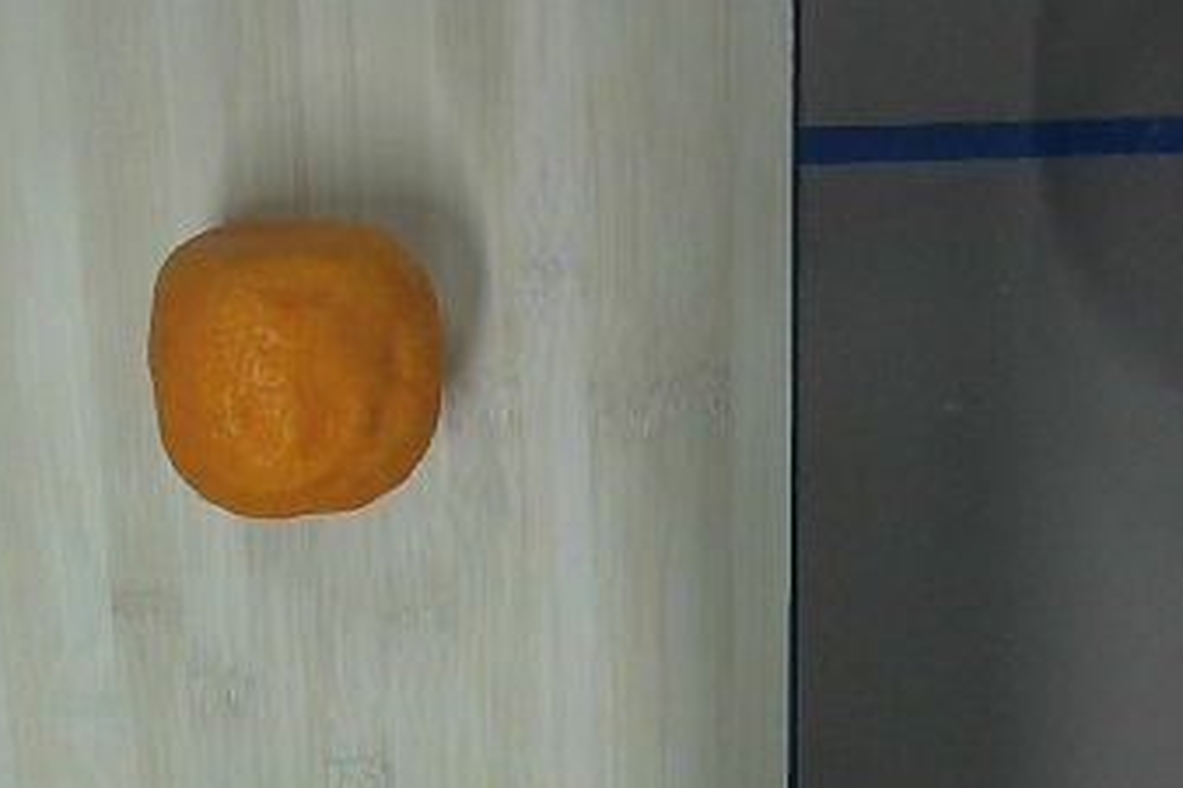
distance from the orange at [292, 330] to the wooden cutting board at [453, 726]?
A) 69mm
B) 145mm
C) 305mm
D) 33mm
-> B
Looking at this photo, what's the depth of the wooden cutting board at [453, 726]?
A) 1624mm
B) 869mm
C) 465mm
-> C
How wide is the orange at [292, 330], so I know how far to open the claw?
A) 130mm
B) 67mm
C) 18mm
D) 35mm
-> B
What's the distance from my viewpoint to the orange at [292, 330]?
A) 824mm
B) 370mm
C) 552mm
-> B
